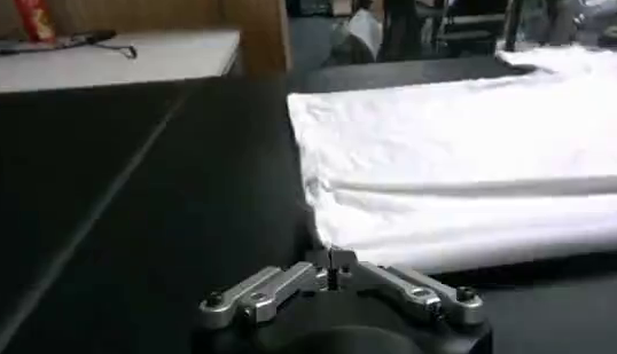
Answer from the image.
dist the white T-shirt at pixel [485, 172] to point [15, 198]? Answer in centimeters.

42.9 centimeters

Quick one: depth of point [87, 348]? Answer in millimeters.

217 millimeters

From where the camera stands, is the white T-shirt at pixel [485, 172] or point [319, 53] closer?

The white T-shirt at pixel [485, 172]

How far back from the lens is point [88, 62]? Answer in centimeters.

84.2 centimeters

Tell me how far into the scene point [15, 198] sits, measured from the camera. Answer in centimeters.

35.6 centimeters

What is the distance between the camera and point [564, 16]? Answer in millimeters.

1623 millimeters

